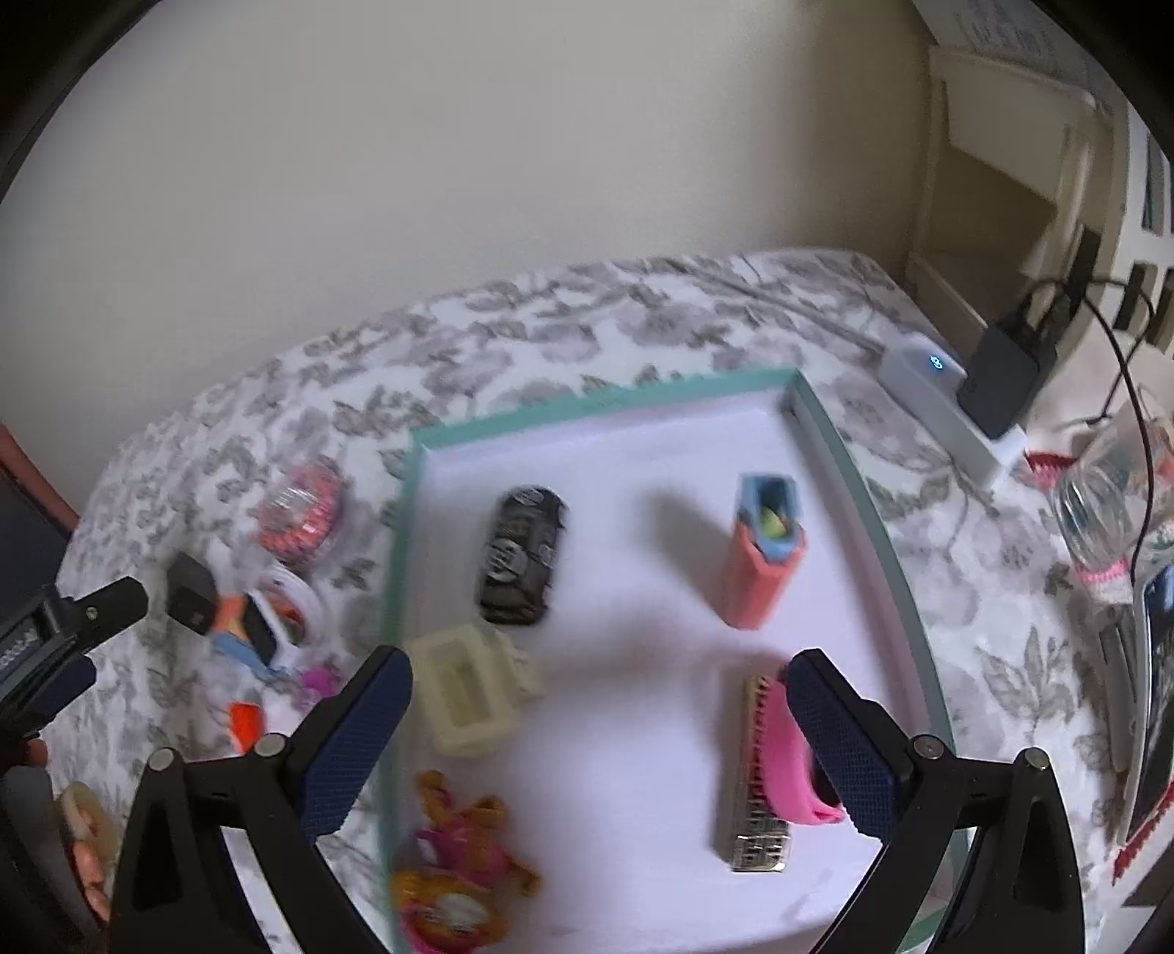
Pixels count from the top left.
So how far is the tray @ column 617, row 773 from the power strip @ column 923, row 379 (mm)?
It's about 287 millimetres.
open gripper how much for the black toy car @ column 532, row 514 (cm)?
I'd estimate 3.3 centimetres.
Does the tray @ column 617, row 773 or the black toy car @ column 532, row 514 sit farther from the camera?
Looks like the black toy car.
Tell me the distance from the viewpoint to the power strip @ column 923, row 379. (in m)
Around 0.225 metres.
